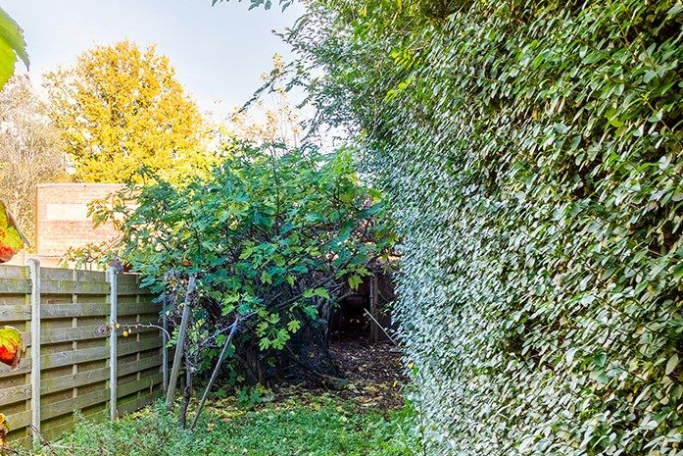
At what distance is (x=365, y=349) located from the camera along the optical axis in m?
9.66

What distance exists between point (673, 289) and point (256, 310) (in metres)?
5.33

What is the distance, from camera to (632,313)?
59.1 inches

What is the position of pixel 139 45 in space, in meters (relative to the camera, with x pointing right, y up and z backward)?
(-6.81, 6.01, -20.47)

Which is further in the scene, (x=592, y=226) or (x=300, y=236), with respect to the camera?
(x=300, y=236)

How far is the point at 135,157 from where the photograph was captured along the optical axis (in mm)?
19445

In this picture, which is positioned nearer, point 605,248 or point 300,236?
point 605,248

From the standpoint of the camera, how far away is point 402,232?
4.80 metres

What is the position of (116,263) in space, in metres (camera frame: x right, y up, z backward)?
(-2.55, -0.40, -6.66)

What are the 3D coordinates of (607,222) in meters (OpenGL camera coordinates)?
(0.58, 0.00, -1.64)

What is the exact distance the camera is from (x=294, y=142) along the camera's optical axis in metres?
8.55

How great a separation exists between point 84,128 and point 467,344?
63.0 feet

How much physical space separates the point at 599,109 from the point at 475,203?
111cm

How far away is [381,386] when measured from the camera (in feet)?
25.5

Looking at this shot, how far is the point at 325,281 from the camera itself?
24.1 feet

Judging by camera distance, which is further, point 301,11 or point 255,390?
point 255,390

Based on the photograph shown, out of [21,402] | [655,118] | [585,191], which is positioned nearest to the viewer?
[655,118]

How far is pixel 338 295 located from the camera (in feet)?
25.3

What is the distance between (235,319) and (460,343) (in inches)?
157

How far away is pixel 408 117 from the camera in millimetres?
3967

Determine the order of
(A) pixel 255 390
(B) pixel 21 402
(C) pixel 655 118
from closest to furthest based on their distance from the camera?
(C) pixel 655 118, (B) pixel 21 402, (A) pixel 255 390

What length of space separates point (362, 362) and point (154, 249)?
11.9 feet

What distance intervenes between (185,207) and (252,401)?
7.36 feet
